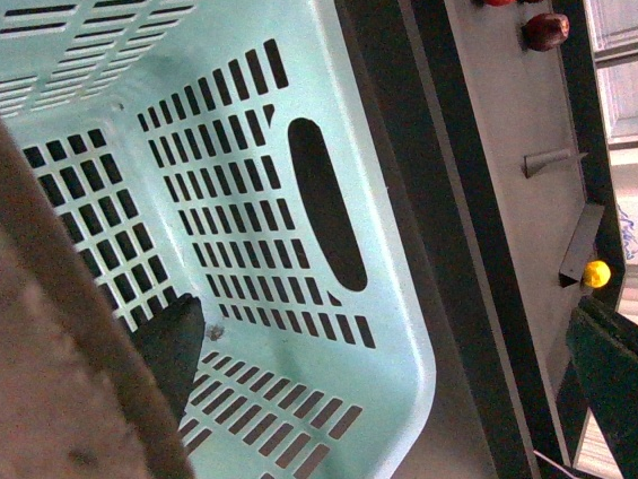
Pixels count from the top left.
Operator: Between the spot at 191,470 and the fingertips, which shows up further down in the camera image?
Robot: the spot at 191,470
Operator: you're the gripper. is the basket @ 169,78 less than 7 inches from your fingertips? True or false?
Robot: false
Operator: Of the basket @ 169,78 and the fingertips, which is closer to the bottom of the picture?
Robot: the fingertips
